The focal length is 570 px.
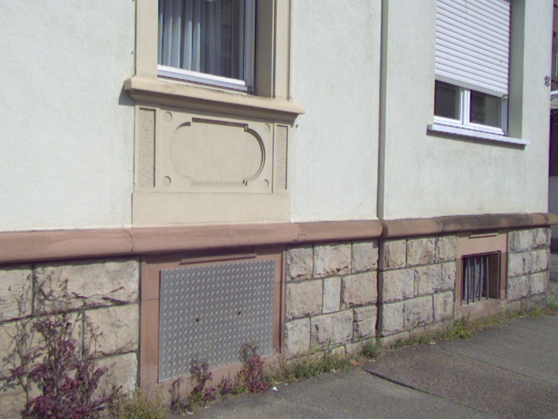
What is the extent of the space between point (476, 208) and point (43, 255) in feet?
15.9

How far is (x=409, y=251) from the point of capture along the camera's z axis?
531 cm

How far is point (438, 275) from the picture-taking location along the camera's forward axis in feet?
18.7

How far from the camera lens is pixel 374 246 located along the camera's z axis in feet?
16.3

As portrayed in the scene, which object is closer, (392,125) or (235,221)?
(235,221)

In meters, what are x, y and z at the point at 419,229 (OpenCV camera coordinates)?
(1.22, 0.17, 5.32)

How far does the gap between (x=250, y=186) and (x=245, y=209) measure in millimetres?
164

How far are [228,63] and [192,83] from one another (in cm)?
75

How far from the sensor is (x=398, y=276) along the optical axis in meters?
5.15

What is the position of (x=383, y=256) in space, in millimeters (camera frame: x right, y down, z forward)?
(863, 385, 5060)

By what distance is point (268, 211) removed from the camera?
4084 millimetres

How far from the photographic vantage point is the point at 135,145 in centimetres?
324

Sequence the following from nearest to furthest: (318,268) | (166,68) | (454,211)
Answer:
(166,68) → (318,268) → (454,211)

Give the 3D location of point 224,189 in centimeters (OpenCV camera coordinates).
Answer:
(-37, -13, 379)

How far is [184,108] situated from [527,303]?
5371 mm

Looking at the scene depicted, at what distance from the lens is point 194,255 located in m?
3.55

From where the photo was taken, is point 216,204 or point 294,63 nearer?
point 216,204

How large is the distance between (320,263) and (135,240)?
1.74 metres

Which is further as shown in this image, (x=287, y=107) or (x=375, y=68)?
(x=375, y=68)

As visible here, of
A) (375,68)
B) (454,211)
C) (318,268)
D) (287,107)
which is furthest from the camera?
(454,211)

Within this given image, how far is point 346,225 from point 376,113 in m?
1.08

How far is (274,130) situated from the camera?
13.5ft

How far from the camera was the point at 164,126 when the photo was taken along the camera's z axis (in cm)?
341
